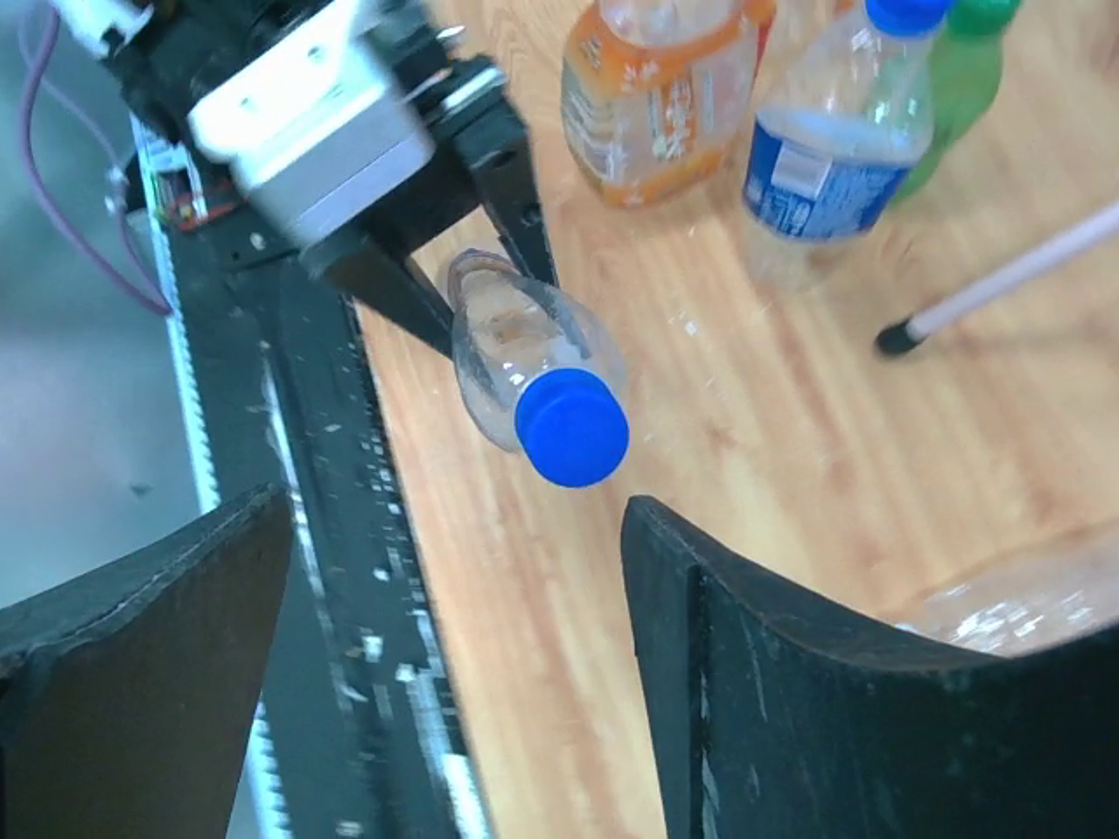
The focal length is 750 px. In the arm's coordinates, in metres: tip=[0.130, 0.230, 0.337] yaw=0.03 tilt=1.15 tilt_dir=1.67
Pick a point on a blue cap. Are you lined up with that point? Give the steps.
Blue cap: at (569, 411)
Where the gripper would land, going straight down: (559, 586)
Offset right in the picture ≈ 0.021 m
Offset up in the picture ≈ 0.034 m
Picture right, in the arm's axes = (cos(yaw), sin(yaw)) = (cos(0.03), sin(0.03)) = (1.000, 0.030)
Picture up, in the arm's axes = (-sin(yaw), cos(yaw)) = (-0.030, 1.000)
Move = offset right × picture right + offset up × picture up = 0.021 × (1.000, 0.030) + 0.034 × (-0.030, 1.000) = (0.020, 0.035) m
Target = tip + move = (0.130, 0.230) + (0.020, 0.035) = (0.150, 0.265) m
Distance to move = √(0.020² + 0.035²) = 0.040 m
Lined up (within 0.02 m)? 0.040 ≥ 0.02, so no
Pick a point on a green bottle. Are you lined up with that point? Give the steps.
Green bottle: at (966, 62)
Where the gripper would land, going straight down: (559, 586)
Offset right in the picture ≈ 0.222 m
Offset up in the picture ≈ 0.249 m
Picture right, in the arm's axes = (cos(yaw), sin(yaw)) = (cos(0.03), sin(0.03)) = (1.000, 0.030)
Picture up, in the arm's axes = (-sin(yaw), cos(yaw)) = (-0.030, 1.000)
Move = offset right × picture right + offset up × picture up = 0.222 × (1.000, 0.030) + 0.249 × (-0.030, 1.000) = (0.215, 0.256) m
Target = tip + move = (0.130, 0.230) + (0.215, 0.256) = (0.345, 0.486) m
Distance to move = √(0.215² + 0.256²) = 0.334 m
Lined up (within 0.02 m)? 0.334 ≥ 0.02, so no
